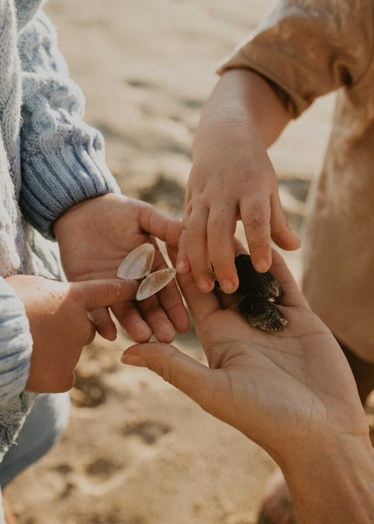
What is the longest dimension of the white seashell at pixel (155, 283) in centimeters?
About 3.7 centimetres, I think.
